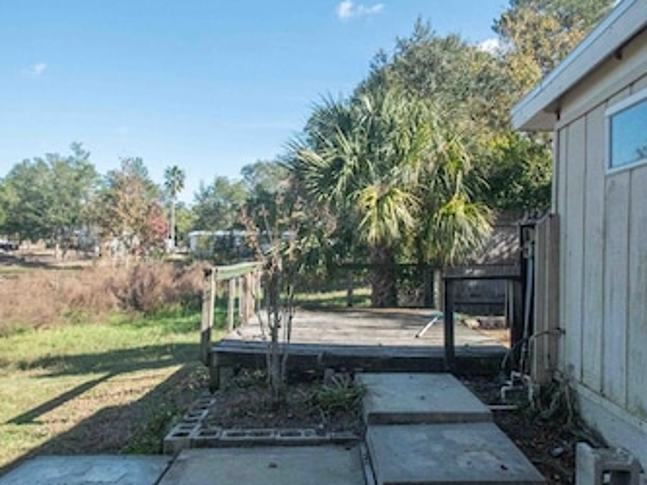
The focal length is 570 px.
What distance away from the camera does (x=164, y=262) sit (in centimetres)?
1685

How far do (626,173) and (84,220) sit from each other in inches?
1584

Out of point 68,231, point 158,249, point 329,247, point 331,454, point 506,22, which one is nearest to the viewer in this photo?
point 331,454

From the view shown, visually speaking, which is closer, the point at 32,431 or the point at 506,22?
the point at 32,431

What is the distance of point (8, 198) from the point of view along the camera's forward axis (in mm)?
47070

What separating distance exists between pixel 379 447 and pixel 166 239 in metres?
30.8

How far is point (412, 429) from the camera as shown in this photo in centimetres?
339

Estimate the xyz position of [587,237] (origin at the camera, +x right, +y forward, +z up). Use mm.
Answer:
(1723, 3668, 36)

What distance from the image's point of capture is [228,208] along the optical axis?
117 feet

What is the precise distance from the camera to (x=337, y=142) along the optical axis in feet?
25.5

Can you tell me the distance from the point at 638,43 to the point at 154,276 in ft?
42.6

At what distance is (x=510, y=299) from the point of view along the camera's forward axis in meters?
5.24

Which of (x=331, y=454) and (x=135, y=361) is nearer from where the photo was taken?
(x=331, y=454)

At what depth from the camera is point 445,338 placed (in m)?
4.71

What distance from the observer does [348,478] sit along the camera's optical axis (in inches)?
117

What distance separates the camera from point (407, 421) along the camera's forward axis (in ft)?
11.6

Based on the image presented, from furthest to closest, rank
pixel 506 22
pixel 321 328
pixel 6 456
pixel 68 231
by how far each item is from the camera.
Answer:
pixel 68 231, pixel 506 22, pixel 321 328, pixel 6 456

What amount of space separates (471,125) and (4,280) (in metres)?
11.6

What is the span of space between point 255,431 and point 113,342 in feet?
23.0

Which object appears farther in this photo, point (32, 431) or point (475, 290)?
point (475, 290)

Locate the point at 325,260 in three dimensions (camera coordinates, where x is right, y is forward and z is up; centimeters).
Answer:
(3, 793, -25)

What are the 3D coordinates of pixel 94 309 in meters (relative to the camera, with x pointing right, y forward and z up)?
(-5.25, 13.15, -1.52)

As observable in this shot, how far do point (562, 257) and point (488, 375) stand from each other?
1.34m
